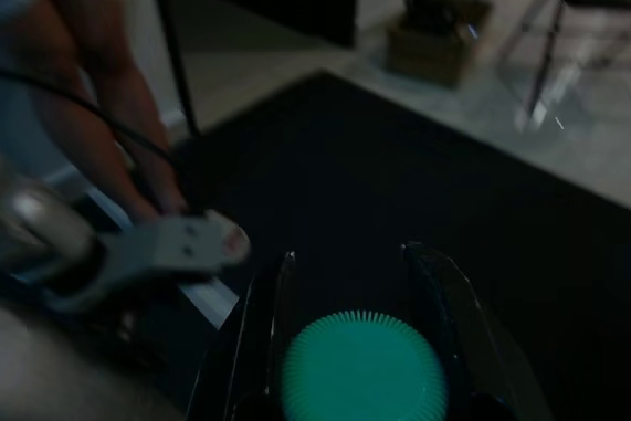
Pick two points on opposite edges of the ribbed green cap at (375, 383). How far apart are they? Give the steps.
True span ≈ 2.6 cm
Edges: (282, 383), (444, 383)
Span in the image = 444 - 282 = 162 px
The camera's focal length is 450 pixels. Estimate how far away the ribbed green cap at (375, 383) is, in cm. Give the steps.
Distance from the camera = focal length * true span / span in the image = 450 * 2.6 / 162 = 7.2 cm
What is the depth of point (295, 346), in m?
0.078
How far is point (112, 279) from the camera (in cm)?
28.1
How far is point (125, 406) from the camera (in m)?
0.290
